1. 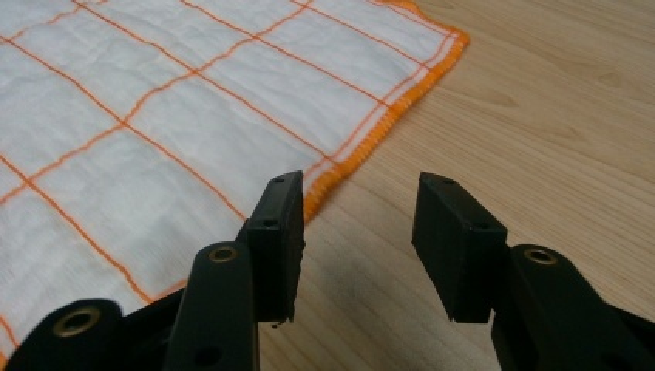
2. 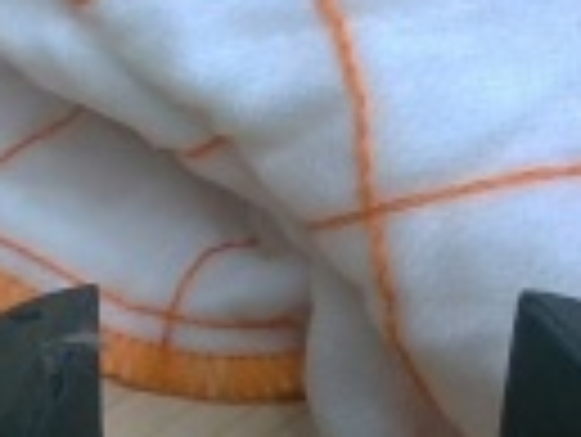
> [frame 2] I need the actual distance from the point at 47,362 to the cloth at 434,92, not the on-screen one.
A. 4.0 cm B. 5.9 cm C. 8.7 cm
B
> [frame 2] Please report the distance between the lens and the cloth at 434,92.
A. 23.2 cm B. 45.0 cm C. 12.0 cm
C
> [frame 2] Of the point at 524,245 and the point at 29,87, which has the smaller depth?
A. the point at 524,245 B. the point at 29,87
A
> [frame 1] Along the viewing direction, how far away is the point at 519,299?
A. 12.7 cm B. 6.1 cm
B
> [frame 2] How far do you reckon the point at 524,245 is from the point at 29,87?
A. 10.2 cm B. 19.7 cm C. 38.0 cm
A
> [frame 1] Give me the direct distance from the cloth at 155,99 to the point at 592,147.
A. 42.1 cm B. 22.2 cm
B
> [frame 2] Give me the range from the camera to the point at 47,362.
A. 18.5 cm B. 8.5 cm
B
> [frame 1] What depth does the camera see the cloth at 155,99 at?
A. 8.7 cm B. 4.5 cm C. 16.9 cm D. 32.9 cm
C
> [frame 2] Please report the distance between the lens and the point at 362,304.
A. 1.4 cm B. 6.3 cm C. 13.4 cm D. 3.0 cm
C
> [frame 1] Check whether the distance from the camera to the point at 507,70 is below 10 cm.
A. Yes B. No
B
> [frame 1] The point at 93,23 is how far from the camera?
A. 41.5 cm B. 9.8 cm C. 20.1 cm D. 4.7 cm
C
